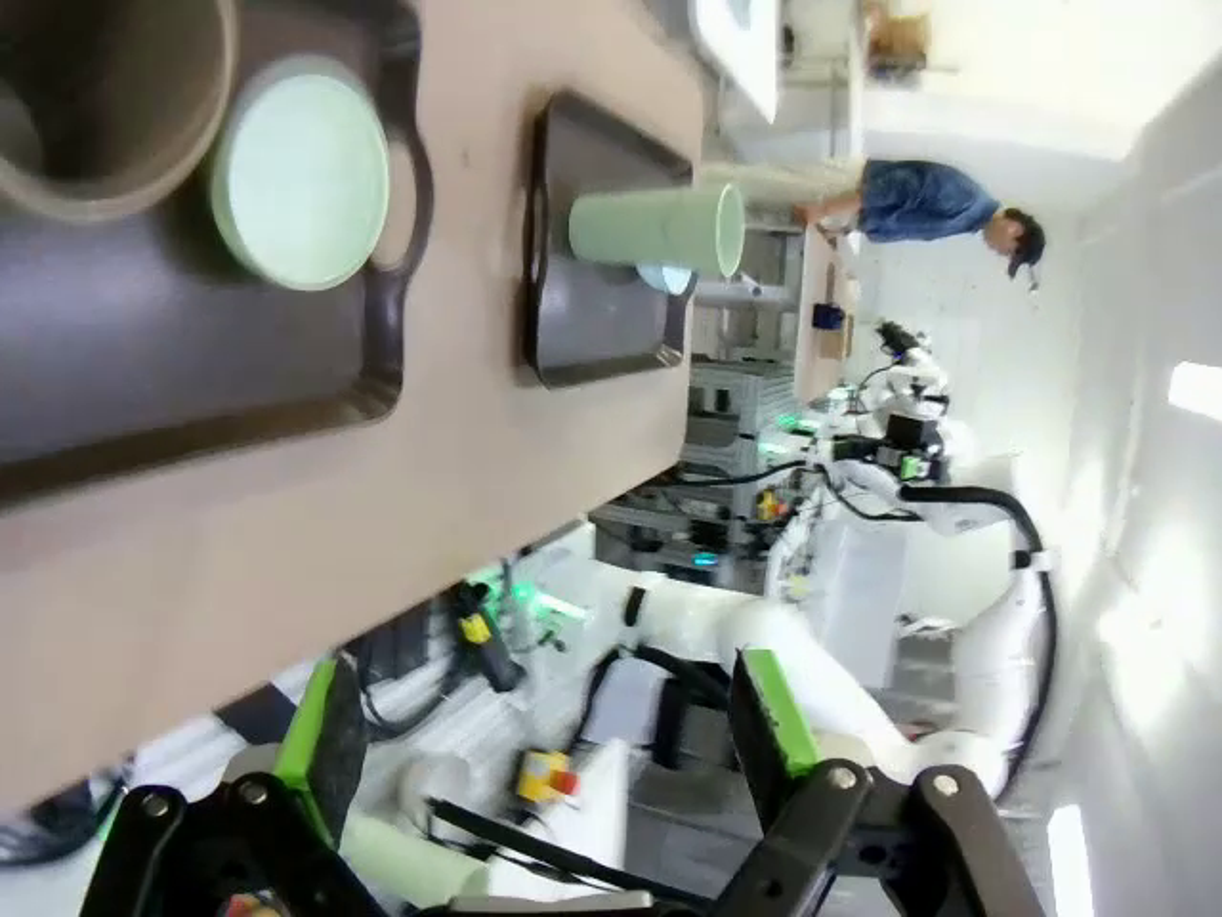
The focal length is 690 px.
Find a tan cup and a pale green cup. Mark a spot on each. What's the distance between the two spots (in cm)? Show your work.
Tan cup: pixel (105, 98), depth ~ 18.7 cm
Pale green cup: pixel (659, 228), depth ~ 60.9 cm
Gap in the image plane ~ 25.8 cm
Depth gap = 60.9 - 18.7 = 42.2 cm
Distance = sqrt(gap in the image plane**2 + depth gap**2) = sqrt(25.8**2 + 42.2**2) = 49.5 cm
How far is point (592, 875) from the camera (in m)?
0.63
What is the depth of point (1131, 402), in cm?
298.0
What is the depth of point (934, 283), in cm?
422.2
